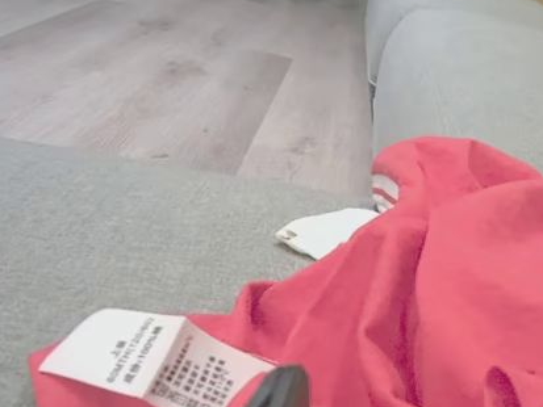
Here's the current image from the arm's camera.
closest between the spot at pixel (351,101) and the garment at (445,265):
The garment at (445,265)
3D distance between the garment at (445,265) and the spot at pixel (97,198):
20 cm
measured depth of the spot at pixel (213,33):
248 cm
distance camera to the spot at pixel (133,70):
190 cm
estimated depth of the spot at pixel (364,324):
18 cm
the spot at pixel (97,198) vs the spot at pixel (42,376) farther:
The spot at pixel (97,198)
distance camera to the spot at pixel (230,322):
23 cm
